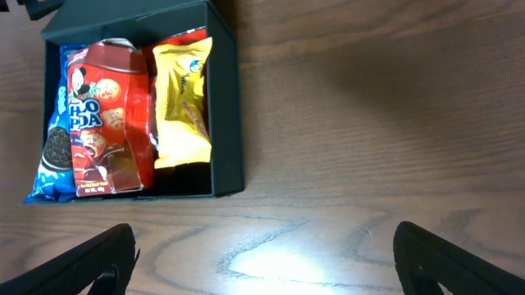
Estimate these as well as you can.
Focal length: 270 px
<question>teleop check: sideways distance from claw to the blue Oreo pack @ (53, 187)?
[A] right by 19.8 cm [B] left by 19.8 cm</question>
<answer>B</answer>
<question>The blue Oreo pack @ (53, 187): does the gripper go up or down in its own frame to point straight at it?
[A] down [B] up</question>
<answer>A</answer>
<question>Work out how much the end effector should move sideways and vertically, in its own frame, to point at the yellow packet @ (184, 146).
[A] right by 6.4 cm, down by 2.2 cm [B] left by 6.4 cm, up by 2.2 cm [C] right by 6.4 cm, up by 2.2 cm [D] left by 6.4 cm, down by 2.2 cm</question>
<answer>D</answer>
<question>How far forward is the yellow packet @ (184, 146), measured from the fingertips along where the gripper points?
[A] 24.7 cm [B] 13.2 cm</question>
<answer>B</answer>
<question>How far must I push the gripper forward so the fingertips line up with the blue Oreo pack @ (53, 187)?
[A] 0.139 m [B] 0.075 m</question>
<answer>A</answer>
